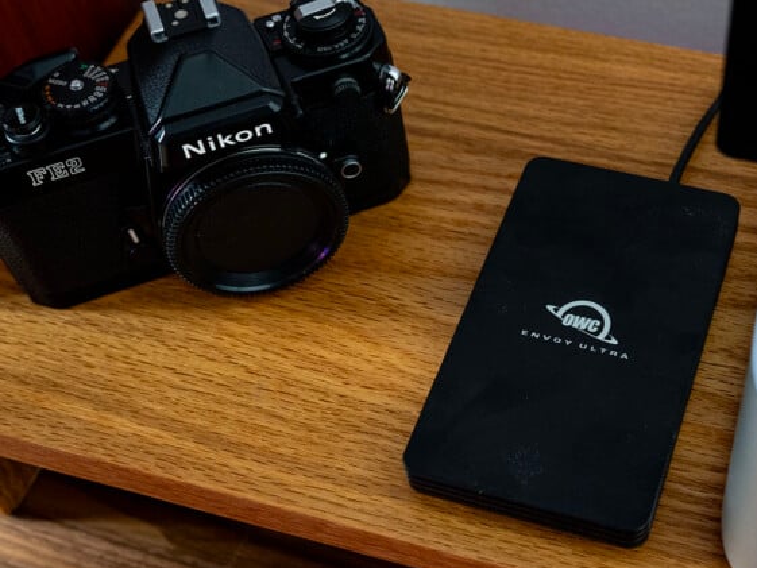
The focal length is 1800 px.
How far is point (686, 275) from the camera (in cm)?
57.6
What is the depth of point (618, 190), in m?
0.59
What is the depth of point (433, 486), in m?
0.55
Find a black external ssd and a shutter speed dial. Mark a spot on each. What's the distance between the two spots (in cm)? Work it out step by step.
Black external ssd: at (578, 352), depth ≈ 56.1 cm
Shutter speed dial: at (81, 95), depth ≈ 54.9 cm
Gap across the image ≈ 17.1 cm
Depth gap = 56.1 - 54.9 = 1.2 cm
Straight-line distance = sqrt(gap across the image^2 + depth gap^2) = sqrt(17.1^2 + 1.2^2) = 17.1 cm
